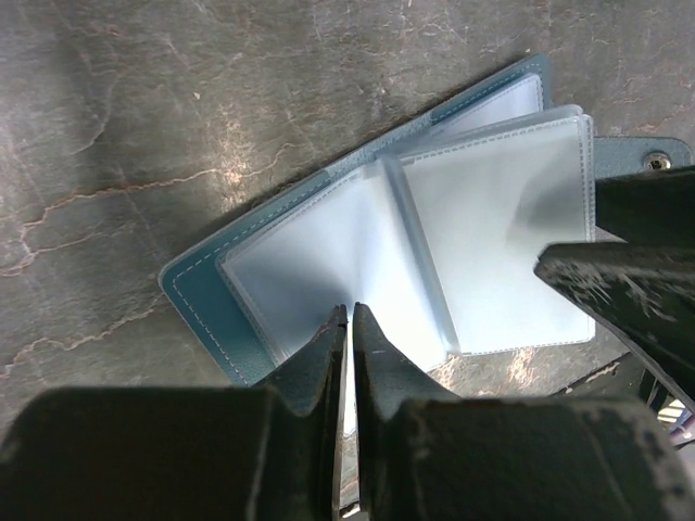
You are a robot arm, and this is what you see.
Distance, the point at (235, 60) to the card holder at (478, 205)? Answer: Roughly 86 mm.
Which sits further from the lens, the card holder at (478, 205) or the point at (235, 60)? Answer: The card holder at (478, 205).
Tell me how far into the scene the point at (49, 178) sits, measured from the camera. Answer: Roughly 98 mm.
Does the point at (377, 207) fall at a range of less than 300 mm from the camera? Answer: Yes.
